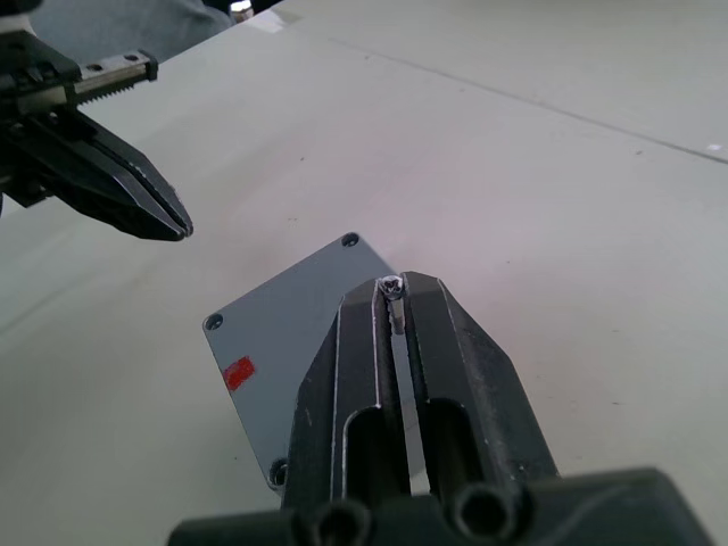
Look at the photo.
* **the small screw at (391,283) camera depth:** 95 millimetres
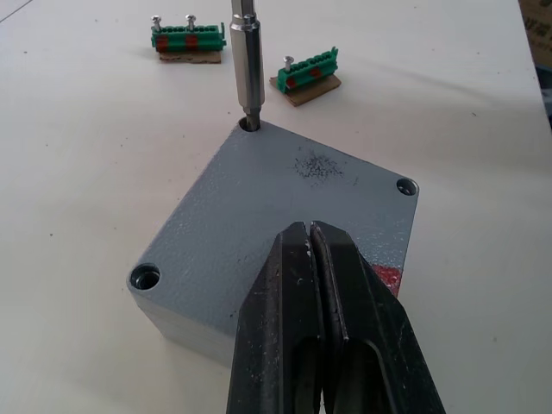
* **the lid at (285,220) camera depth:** 107 millimetres
